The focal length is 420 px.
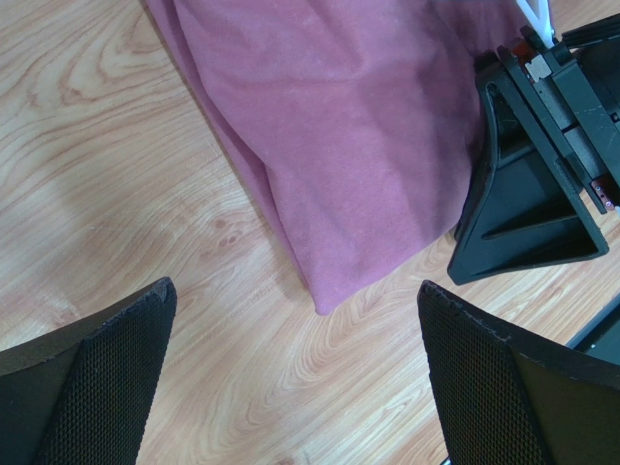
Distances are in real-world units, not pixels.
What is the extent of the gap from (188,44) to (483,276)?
0.198 meters

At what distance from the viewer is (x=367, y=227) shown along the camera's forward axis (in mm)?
257

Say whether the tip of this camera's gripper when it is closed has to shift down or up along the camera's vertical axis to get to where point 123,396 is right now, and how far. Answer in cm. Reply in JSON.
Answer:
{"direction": "down", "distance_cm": 2.1}

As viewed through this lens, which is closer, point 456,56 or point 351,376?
point 456,56

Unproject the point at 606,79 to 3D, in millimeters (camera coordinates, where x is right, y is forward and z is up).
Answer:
(127, 183, 66)

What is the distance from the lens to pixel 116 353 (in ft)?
0.325

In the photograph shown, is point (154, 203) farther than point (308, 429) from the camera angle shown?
No

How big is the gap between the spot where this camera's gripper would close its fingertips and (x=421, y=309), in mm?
44

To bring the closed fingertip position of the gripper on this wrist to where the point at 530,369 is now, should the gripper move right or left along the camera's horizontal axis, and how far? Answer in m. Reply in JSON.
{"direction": "right", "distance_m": 0.046}

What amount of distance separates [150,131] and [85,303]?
0.094 meters

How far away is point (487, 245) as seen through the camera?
22.8cm

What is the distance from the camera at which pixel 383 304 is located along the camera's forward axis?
0.286 m

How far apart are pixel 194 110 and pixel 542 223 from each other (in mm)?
179

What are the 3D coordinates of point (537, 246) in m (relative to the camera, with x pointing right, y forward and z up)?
(0.117, 0.218, -0.007)

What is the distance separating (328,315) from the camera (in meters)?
0.270

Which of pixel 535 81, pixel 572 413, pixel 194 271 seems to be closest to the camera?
pixel 572 413

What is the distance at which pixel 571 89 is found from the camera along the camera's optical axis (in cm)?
17.6

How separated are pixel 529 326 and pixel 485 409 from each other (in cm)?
29.4

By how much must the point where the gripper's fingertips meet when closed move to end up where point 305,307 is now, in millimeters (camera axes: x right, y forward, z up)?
(2, 113, -27)

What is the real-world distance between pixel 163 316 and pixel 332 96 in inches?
6.15

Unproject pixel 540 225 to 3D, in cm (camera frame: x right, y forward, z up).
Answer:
(11.1, 20.5, 0.4)

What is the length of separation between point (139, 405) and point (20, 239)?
0.127 meters

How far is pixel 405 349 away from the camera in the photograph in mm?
303

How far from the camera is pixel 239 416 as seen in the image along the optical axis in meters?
0.262

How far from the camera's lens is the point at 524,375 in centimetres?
8.0

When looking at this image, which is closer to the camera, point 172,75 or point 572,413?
point 572,413

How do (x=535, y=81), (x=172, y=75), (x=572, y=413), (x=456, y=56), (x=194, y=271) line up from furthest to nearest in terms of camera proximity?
(x=456, y=56)
(x=194, y=271)
(x=172, y=75)
(x=535, y=81)
(x=572, y=413)
